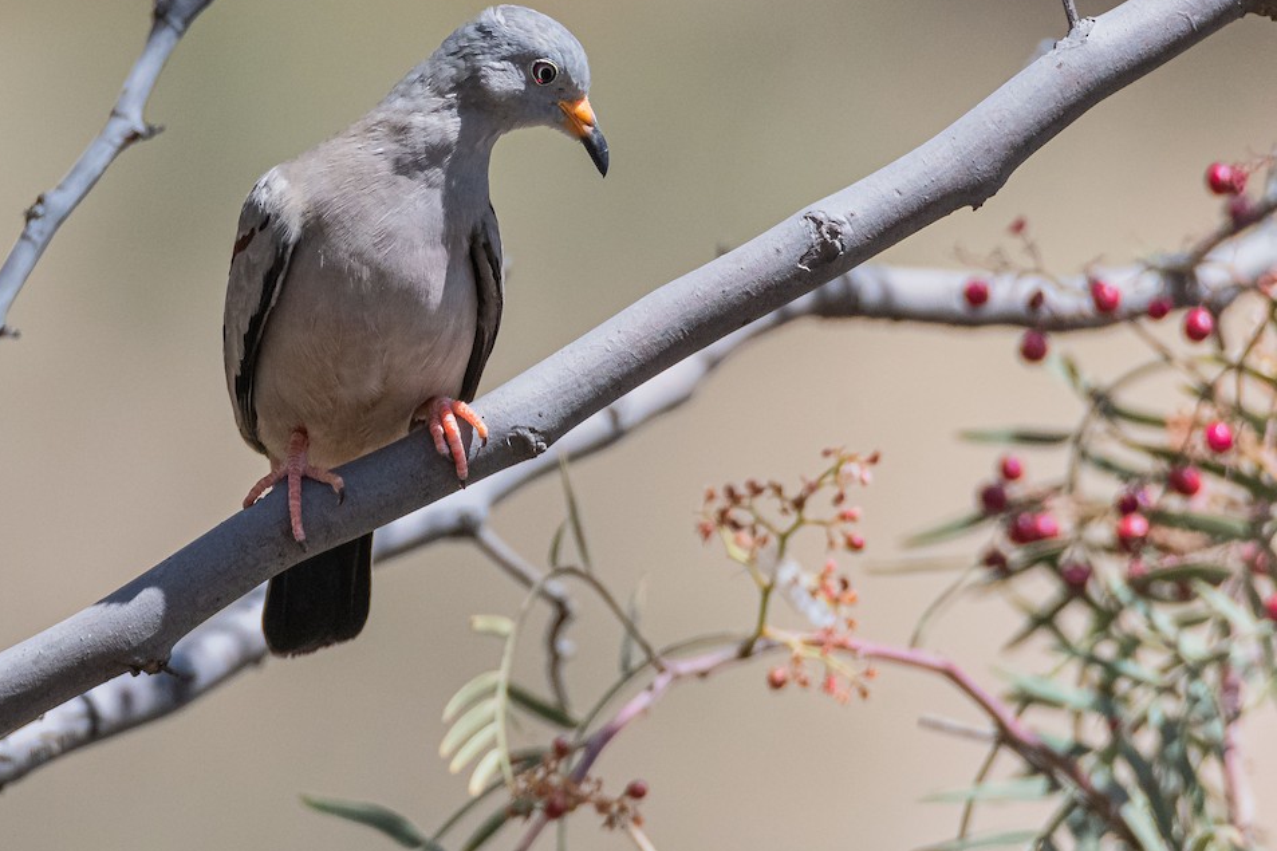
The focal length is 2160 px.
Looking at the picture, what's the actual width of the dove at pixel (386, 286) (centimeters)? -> approximately 6.1 cm
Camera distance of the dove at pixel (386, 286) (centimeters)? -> approximately 46.7 cm
